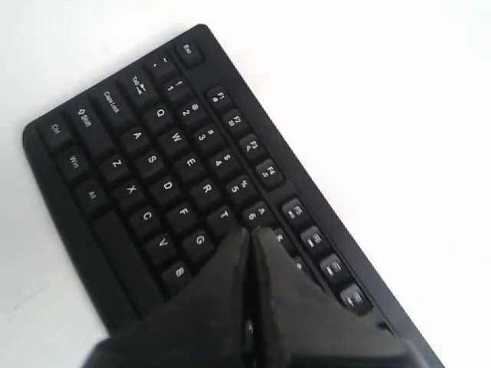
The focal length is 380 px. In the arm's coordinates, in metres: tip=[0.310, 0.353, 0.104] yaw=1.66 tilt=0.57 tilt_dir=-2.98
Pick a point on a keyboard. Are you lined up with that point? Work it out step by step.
Keyboard: at (153, 168)
Going straight down, the gripper lands at: (251, 263)
Error right in the image ~ -0.057 m
Error up in the image ~ 0.053 m
Image right, in the arm's axes = (cos(yaw), sin(yaw)) = (cos(1.66), sin(1.66)) = (-0.089, 0.996)
Image up, in the arm's axes = (-sin(yaw), cos(yaw)) = (-0.996, -0.089)
Move = error right * image right + error up * image up = -0.057 * (-0.089, 0.996) + 0.053 * (-0.996, -0.089) = (-0.048, -0.061) m
Target = tip + move = (0.310, 0.353) + (-0.048, -0.061) = (0.262, 0.292) m
Distance to move = sqrt((-0.048)**2 + (-0.061)**2) = 0.078 m
Lined up (within 0.02 m)? 0.078 >= 0.02, so no
